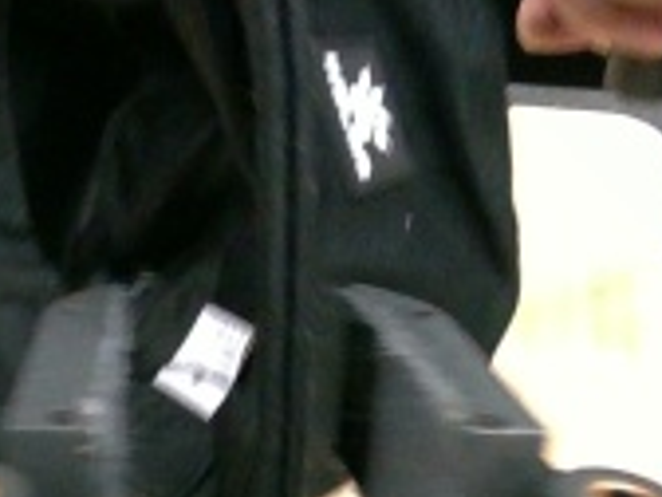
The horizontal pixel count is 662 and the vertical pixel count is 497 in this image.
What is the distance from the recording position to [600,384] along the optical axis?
30.8 cm

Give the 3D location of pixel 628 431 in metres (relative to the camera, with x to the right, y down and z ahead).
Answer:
(0.093, 0.059, 0.294)

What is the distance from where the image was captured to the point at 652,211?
38.2 centimetres

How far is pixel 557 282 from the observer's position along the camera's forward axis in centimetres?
34.5

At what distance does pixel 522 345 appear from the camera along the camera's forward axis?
0.320 metres

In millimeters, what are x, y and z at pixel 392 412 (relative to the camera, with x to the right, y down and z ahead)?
(6, 17, 90)

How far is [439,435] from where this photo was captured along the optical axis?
0.263 ft

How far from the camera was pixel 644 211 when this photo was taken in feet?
1.251

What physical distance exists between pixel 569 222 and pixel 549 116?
0.256ft

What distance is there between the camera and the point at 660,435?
293mm

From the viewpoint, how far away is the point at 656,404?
30.3cm

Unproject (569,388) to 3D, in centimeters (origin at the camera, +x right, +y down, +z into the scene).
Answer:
(7.8, 4.8, 30.5)

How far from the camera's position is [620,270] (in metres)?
0.353
